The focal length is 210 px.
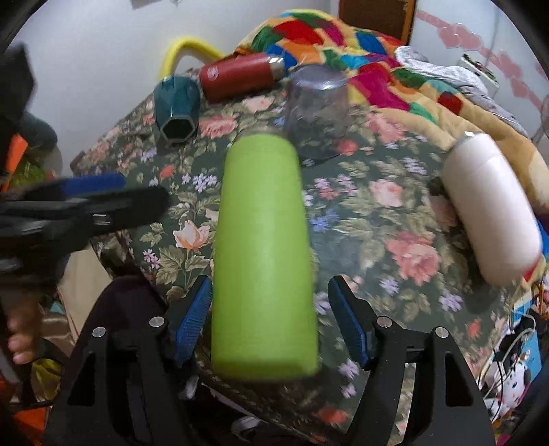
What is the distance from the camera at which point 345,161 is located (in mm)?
207

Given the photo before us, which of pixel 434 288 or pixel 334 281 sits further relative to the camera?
pixel 434 288

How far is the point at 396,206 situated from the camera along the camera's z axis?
0.586 feet

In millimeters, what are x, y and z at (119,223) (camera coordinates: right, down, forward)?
(-58, -1, 69)

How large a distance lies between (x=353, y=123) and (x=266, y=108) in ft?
0.40

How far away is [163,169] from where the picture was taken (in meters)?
0.24

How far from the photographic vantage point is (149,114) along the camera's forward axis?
36.4cm

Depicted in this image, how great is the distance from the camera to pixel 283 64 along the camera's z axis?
25.8cm

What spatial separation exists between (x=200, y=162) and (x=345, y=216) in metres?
0.17

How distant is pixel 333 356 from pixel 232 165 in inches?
6.32

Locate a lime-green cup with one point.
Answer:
(262, 247)

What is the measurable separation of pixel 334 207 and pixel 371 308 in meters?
0.12

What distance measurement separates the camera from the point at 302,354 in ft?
0.29

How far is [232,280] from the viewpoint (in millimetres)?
100

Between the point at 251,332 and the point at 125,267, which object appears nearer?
the point at 251,332

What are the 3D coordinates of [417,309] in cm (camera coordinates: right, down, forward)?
(12.7, 7.0, 13.7)

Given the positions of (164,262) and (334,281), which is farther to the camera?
(164,262)

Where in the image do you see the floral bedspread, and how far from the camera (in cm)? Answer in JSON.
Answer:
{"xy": [370, 206], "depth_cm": 18.2}

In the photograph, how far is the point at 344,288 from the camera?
9.9cm
